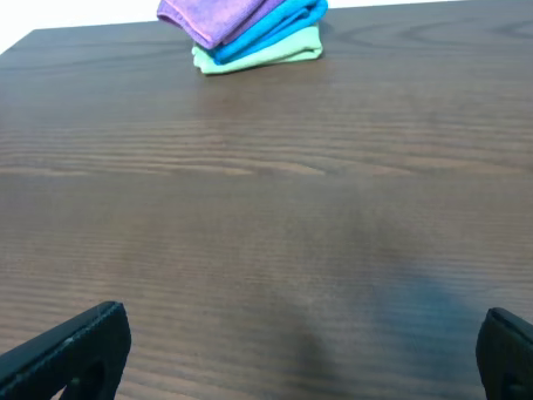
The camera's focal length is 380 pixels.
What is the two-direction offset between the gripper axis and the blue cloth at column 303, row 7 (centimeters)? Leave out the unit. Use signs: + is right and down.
[0.4, -6.8]
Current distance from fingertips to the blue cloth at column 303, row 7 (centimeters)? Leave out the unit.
42.6
